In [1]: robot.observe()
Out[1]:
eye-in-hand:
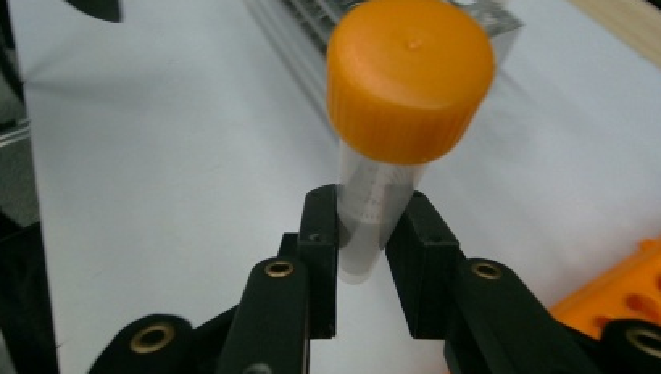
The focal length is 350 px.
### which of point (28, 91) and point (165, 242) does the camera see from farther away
point (28, 91)

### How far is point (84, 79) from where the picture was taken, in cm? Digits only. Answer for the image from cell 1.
32.1

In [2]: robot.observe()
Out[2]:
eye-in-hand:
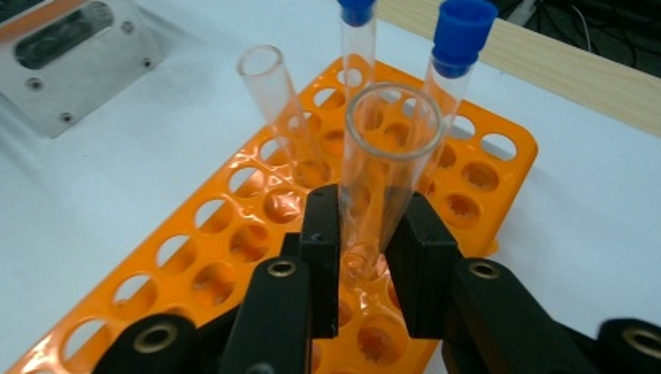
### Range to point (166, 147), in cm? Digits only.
23.8

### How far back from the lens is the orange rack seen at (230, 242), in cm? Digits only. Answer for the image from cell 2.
15.1

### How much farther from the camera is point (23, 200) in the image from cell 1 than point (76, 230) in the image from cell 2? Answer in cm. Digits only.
79.1

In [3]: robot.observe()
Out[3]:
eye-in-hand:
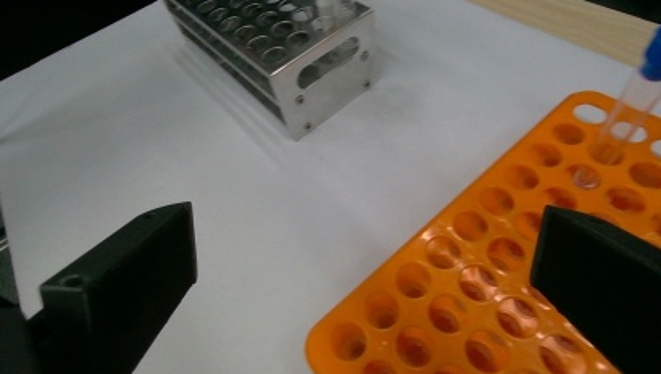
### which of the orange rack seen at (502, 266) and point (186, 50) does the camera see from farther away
point (186, 50)

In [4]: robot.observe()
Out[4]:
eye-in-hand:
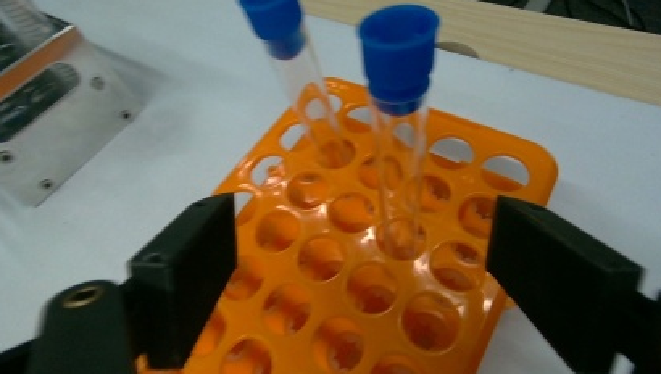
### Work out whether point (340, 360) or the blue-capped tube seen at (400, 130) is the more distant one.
point (340, 360)

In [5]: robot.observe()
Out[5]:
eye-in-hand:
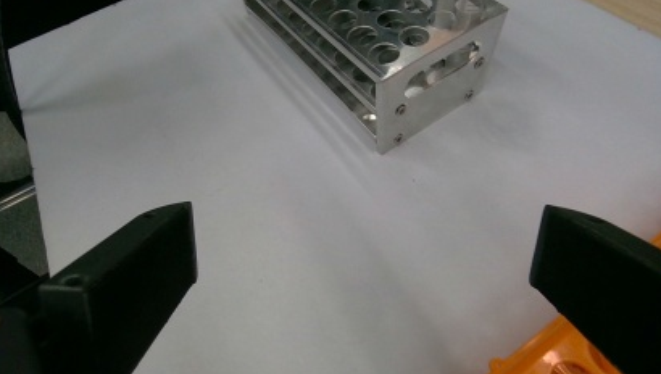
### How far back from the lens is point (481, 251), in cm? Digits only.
22.0

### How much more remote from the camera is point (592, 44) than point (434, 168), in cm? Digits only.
4.1

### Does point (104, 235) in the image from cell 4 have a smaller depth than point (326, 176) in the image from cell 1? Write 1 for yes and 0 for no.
1

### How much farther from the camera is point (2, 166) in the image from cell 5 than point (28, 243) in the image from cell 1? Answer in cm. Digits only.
81.2

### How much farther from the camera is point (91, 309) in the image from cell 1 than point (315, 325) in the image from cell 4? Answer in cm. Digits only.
10.6

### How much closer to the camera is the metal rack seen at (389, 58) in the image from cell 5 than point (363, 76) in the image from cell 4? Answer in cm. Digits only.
3.7

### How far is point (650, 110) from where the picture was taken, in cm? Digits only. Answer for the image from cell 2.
27.6

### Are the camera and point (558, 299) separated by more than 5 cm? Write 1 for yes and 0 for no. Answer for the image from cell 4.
1

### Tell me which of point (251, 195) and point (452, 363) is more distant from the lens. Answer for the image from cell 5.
point (251, 195)

